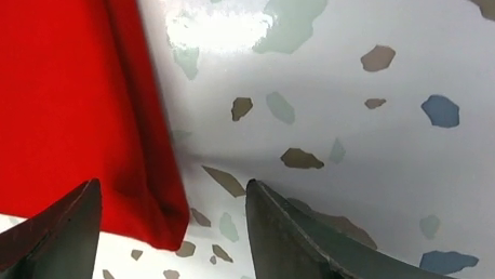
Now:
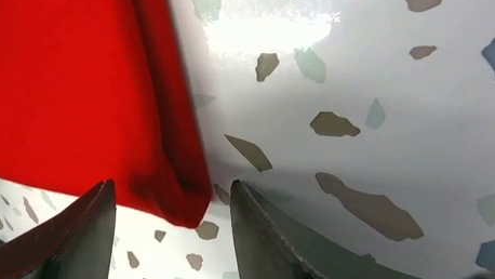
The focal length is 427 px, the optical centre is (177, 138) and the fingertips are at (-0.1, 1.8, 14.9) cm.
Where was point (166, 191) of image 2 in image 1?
[148, 210]
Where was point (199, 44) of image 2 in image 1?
[177, 87]
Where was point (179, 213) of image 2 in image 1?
[159, 232]
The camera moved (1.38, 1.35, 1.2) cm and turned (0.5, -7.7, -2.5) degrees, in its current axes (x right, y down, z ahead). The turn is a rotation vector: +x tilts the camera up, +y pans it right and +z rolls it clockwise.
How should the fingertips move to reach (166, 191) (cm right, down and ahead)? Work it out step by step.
In image 1: (148, 210)
Lens distortion: small
Corrected for the turn = (148, 210) rotated by (-0.5, 7.7, 2.5) degrees = (202, 214)
Shift in x = 202 - 166 = 36 px
Pixels from centre = 202 - 177 = 25 px
Depth = (focal length · move right - pixels from centre · move ahead) / shift = (427 · 1.38 - 25 · 1.2) / 36 = (589.26 - 30) / 36 = 559.26 / 36 = 15.5 cm
Right of the camera = (x - centre x) · depth / focal length = (166 - 177) · 15.5 / 427 = -0.4 cm
Down from the camera = (y - centre y) · depth / focal length = (191 - 138) · 15.5 / 427 = 1.9 cm
From the fingertips = (right, down, depth) - fingertips = (-0.4, 1.9, 15.5) - (-0.1, 1.8, 14.9) = (-0.3, 0.1, 0.6) cm
Would closing now pinch that exact spot? yes
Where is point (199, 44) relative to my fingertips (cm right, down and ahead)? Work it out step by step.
In image 1: (177, 87)
Lens distortion: small
Corrected for the turn = (177, 87) rotated by (-0.5, 7.7, 2.5) degrees = (237, 92)
Shift in y = 92 - 44 = 48 px
Pixels from centre = 92 - 138 = -46 px
Depth = (focal length · move down - pixels from centre · move ahead) / shift = (427 · 1.35 - (-46) · 1.2) / 48 = (576.45 - (-55.2)) / 48 = 631.65 / 48 = 13.2 cm
Right of the camera = (x - centre x) · depth / focal length = (199 - 177) · 13.2 / 427 = 0.7 cm
Down from the camera = (y - centre y) · depth / focal length = (44 - 138) · 13.2 / 427 = -2.9 cm
From the fingertips = (right, down, depth) - fingertips = (0.7, -2.9, 13.2) - (-0.1, 1.8, 14.9) = (0.8, -4.7, -1.7) cm
Would closing now pinch that exact spot? no
